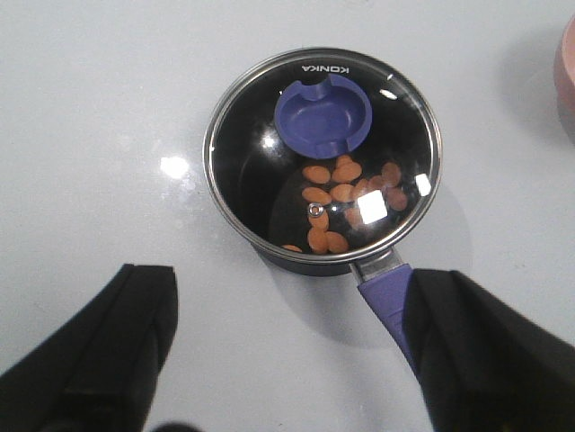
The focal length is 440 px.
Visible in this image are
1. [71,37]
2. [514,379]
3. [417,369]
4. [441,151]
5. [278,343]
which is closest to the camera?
[514,379]

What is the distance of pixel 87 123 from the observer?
17.41 inches

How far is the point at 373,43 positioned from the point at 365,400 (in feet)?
1.094

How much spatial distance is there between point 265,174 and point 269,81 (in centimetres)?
7.6

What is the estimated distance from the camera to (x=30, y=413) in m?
0.065

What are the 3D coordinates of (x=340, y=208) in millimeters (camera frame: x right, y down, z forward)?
(43, 10, 366)

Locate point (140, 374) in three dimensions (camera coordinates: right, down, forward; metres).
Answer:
(-0.027, 0.033, 0.081)

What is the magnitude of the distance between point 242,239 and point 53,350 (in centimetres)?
31.6

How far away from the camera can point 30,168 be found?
429 mm

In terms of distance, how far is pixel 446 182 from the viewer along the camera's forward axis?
0.397 m

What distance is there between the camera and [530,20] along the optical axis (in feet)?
1.474

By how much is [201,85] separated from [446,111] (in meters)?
0.243

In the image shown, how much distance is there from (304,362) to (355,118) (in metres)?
0.201

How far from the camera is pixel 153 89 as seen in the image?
0.451 meters

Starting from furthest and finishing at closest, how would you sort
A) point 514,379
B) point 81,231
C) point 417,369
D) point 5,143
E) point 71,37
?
1. point 71,37
2. point 5,143
3. point 81,231
4. point 417,369
5. point 514,379

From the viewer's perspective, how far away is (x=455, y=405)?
7.8 centimetres

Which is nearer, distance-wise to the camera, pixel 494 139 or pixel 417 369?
pixel 417 369

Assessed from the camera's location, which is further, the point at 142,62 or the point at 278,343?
the point at 142,62

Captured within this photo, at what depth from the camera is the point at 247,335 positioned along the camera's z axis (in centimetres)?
36.6

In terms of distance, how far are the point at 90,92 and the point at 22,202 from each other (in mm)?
127

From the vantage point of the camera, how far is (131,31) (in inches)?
18.74

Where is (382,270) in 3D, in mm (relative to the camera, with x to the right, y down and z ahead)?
(64, 51, 301)

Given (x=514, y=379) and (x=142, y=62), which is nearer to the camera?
(x=514, y=379)
